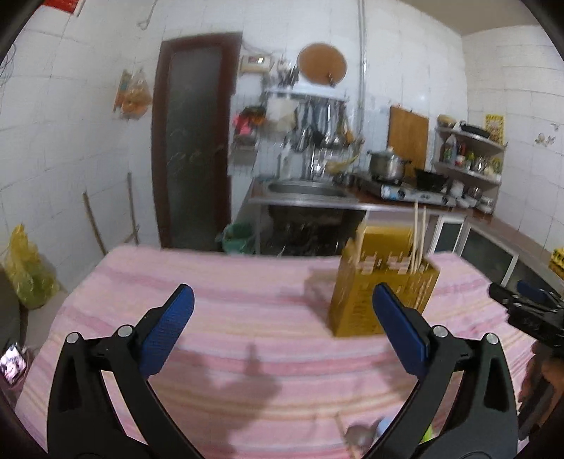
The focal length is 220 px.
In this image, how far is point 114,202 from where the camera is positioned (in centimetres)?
126.3

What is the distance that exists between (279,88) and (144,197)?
133.8cm

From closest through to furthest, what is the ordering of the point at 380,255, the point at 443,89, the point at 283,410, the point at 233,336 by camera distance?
1. the point at 283,410
2. the point at 233,336
3. the point at 380,255
4. the point at 443,89

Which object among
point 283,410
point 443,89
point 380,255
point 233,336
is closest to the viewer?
point 283,410

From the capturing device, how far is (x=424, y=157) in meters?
1.55

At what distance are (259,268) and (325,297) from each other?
0.16 m

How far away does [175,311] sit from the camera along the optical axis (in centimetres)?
8.6

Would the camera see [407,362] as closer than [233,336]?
Yes

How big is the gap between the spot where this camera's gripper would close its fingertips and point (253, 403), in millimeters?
193

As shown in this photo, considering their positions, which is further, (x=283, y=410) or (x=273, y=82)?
(x=273, y=82)

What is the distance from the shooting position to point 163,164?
4.786ft

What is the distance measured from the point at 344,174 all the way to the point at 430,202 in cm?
65.0

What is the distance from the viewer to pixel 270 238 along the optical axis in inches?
57.00

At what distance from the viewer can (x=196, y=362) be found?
9.40 inches

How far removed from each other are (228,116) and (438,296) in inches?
60.71

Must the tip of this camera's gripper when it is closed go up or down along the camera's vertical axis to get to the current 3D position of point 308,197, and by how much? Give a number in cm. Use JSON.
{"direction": "up", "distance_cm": 17.8}

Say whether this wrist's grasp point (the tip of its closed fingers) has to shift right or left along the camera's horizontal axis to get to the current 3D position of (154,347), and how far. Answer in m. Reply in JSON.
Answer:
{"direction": "left", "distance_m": 0.049}

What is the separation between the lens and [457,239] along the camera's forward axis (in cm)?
124.7

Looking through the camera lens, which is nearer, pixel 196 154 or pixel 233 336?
pixel 233 336

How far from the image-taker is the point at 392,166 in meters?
1.18

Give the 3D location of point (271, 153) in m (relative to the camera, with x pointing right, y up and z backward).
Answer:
(-0.077, 0.508, -1.483)

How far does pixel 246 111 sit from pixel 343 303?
53.74 inches

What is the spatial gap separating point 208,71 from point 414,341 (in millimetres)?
1745

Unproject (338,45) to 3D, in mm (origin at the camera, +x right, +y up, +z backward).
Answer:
(426, 1368, -1196)

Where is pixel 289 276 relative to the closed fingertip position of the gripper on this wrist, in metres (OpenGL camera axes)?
(0.016, -0.073, -0.320)

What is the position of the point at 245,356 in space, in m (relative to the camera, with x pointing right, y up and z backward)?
(-0.051, -0.183, -0.263)

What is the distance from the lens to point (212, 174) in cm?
153.5
